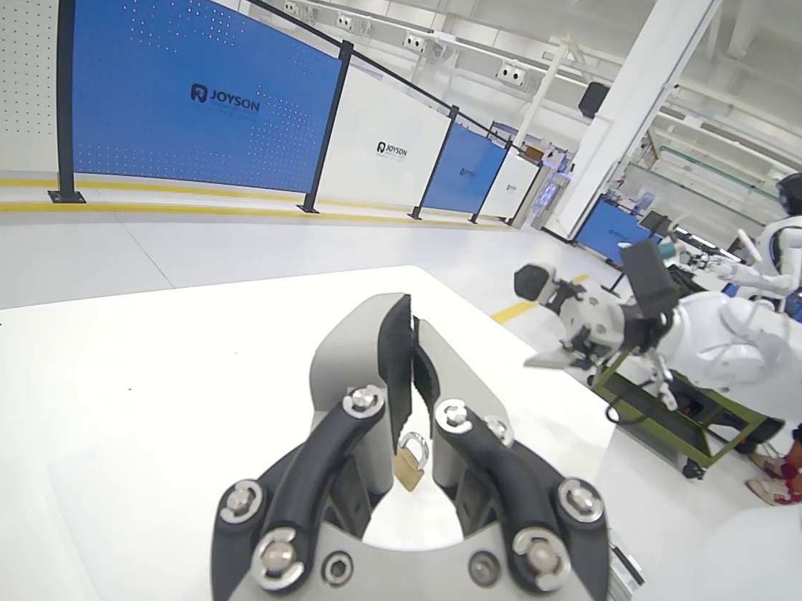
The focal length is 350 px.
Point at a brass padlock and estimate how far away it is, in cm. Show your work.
Position in the image: (407, 469)
Edges: (402, 484), (418, 433)
Size in the image = sqrt((418 - 402)^2 + (484 - 433)^2) = 53 px
Physical size ≈ 5.7 cm
Depth = focal length * physical size / size in the image = 350 * 5.7 / 53 = 37.6 cm
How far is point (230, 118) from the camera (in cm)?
200.2
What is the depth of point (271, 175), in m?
2.485
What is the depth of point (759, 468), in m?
2.375
